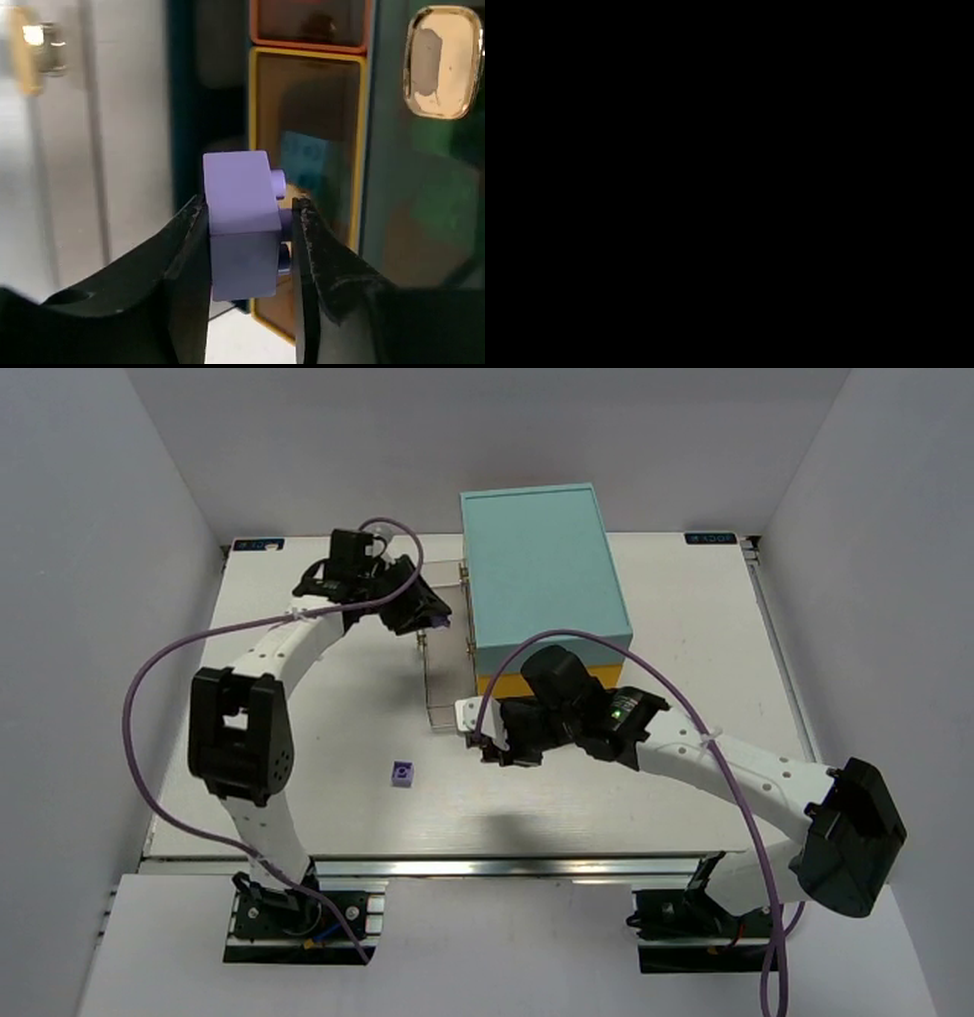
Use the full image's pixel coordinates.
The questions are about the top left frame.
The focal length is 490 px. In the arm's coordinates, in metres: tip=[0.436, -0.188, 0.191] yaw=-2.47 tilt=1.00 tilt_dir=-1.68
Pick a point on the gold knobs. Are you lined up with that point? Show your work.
Gold knobs: at (444, 62)
Going straight down, the gripper lands at: (29, 131)
Offset right in the image: about 0.067 m
Offset up in the image: about 0.043 m
Image right, in the arm's axes = (cos(yaw), sin(yaw)) = (cos(-2.47), sin(-2.47)) = (-0.783, -0.622)
Image up, in the arm's axes = (-sin(yaw), cos(yaw)) = (0.622, -0.783)
Move = offset right * image right + offset up * image up = 0.067 * (-0.783, -0.622) + 0.043 * (0.622, -0.783) = (-0.026, -0.075) m
Goal = tip + move = (0.436, -0.188) + (-0.026, -0.075) = (0.410, -0.263) m
Distance to move = sqrt((-0.026)^2 + (-0.075)^2) = 0.079 m
Lined up (within 0.02 m)? 0.079 >= 0.02, so no
